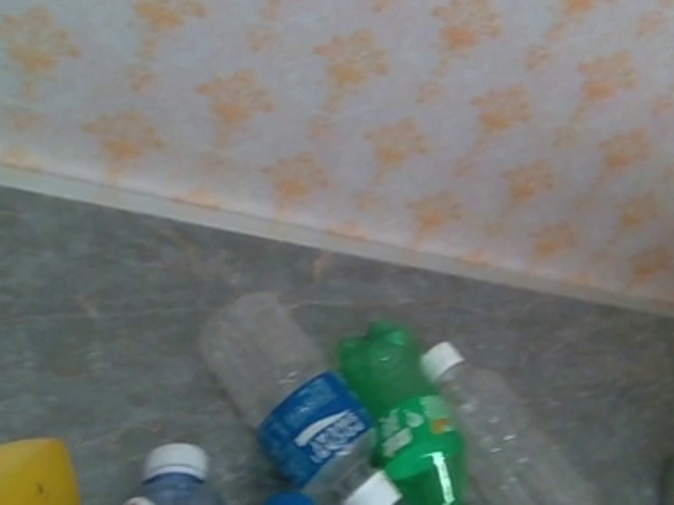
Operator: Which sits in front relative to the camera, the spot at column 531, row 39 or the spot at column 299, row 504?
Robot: spot at column 299, row 504
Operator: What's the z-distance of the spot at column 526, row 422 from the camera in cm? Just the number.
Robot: 49.4
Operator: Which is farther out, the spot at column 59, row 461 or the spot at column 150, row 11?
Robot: spot at column 150, row 11
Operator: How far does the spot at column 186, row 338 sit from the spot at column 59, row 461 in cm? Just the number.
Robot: 41.3
